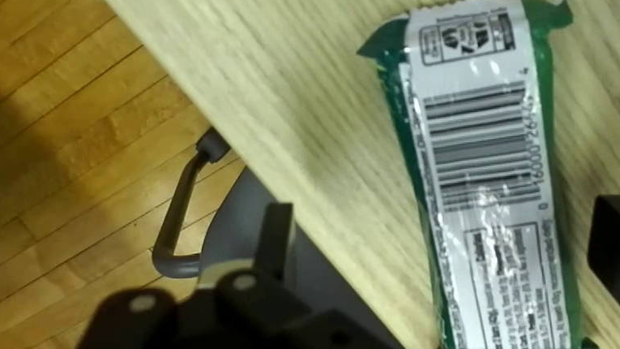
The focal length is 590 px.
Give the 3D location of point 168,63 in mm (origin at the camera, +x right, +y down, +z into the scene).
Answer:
(-42, -33, 179)

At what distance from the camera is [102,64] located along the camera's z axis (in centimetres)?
97.0

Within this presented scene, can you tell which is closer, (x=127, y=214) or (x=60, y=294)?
(x=127, y=214)

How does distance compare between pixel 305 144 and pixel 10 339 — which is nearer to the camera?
pixel 305 144

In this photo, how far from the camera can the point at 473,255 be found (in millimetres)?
160

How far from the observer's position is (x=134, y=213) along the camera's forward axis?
1.08m

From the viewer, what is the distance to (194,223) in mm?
1057

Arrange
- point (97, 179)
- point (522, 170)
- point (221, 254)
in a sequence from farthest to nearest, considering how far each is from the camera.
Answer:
point (97, 179), point (221, 254), point (522, 170)

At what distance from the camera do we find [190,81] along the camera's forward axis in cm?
18.0

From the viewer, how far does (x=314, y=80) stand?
0.570 feet

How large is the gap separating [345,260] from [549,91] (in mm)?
86

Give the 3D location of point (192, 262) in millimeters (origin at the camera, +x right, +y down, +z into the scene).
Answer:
(-112, 84, 574)

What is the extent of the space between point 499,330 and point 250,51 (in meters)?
0.11

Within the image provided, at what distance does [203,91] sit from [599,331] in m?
0.15

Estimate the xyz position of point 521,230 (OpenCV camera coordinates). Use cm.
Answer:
(5.6, 1.5, 15.5)

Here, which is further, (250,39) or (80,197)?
(80,197)

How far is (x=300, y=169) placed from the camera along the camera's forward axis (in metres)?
0.19

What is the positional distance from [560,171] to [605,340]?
64 mm

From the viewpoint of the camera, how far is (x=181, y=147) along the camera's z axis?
3.295 ft

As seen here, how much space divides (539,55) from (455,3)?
0.091 ft

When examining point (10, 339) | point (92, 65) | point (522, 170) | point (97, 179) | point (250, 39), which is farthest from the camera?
point (10, 339)

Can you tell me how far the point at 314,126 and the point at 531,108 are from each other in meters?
0.06

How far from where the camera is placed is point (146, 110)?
3.249 feet
